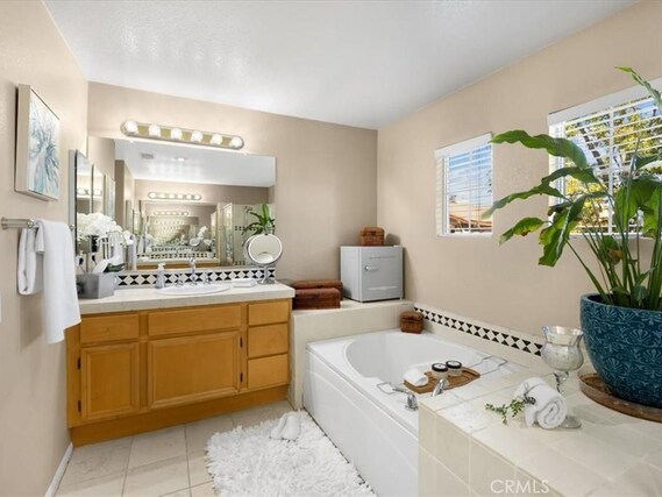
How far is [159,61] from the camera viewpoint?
2.32 meters

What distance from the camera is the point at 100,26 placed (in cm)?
197

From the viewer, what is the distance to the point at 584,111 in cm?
184

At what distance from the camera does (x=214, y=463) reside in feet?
6.75

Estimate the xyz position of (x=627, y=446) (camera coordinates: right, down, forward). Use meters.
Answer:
(0.92, 0.61, 1.03)

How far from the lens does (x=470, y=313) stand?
2566 mm

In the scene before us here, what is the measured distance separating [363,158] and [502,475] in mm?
3121

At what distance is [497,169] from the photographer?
2.35m

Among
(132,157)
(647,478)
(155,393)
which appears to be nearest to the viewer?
(647,478)

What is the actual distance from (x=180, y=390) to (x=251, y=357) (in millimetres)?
512

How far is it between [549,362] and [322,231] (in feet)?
8.03

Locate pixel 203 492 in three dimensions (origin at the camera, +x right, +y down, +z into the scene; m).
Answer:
(-0.68, 1.31, 1.86)

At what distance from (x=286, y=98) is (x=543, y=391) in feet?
8.82

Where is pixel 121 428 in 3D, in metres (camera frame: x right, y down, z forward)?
(-1.43, 1.24, 2.40)

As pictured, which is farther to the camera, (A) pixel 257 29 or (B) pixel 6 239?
(A) pixel 257 29

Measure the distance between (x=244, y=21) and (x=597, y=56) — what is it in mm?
1921

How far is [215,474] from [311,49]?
8.51ft

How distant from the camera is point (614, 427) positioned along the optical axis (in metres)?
1.13

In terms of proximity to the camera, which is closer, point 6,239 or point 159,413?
point 6,239

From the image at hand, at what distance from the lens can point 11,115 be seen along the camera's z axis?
56.5 inches

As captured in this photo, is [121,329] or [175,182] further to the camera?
[175,182]

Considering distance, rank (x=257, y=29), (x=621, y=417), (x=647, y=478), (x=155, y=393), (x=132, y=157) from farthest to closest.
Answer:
1. (x=132, y=157)
2. (x=155, y=393)
3. (x=257, y=29)
4. (x=621, y=417)
5. (x=647, y=478)

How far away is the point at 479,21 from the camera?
1834 mm
